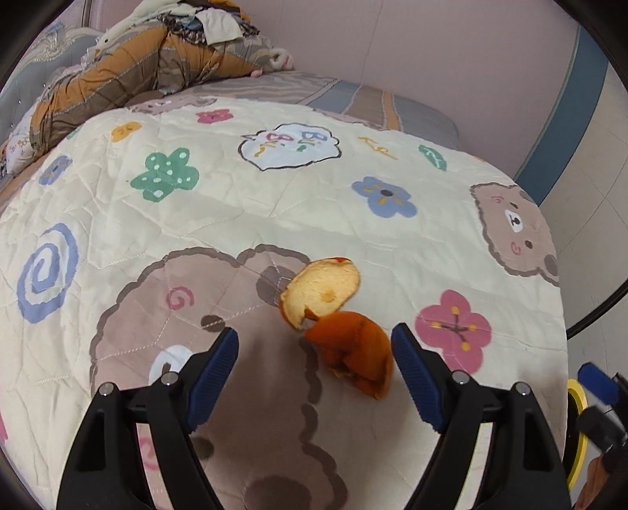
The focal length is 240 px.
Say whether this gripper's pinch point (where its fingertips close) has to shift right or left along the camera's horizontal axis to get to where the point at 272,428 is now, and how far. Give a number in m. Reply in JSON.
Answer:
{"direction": "left", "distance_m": 0.025}

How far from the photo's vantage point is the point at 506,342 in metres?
0.179

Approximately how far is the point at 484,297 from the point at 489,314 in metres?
0.021

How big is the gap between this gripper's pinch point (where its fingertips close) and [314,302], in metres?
0.041

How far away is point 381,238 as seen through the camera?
23.5cm

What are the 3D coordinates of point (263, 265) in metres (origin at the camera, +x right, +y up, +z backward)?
(-0.041, 0.001, -0.196)

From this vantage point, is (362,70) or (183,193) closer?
(183,193)

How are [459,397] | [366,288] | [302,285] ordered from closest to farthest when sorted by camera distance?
[459,397], [302,285], [366,288]

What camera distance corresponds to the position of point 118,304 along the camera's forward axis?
145mm

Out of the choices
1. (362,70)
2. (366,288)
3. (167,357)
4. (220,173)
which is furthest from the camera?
(362,70)

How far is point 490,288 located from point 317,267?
0.207 metres

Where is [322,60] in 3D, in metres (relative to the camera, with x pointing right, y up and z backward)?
(0.050, 1.272, -1.076)

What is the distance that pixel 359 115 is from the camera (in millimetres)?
656

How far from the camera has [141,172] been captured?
0.235m

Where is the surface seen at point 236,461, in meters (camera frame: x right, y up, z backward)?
(-0.045, -0.112, -0.100)

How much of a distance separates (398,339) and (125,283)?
0.209 meters

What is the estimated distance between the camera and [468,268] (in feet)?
0.777

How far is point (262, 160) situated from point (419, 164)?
27.4 centimetres

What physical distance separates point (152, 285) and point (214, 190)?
5.21 inches

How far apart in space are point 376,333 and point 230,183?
0.728 feet

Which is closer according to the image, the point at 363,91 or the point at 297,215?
the point at 297,215

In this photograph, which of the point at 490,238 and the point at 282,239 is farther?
the point at 490,238

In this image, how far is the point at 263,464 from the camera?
0.103m

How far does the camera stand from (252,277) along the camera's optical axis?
0.188 meters

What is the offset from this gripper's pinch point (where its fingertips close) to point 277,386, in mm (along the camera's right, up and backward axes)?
(-23, -41, -9)

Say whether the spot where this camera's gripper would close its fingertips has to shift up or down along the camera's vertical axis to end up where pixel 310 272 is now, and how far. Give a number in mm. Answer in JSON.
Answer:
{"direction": "up", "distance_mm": 31}

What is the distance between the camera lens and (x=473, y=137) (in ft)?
3.676
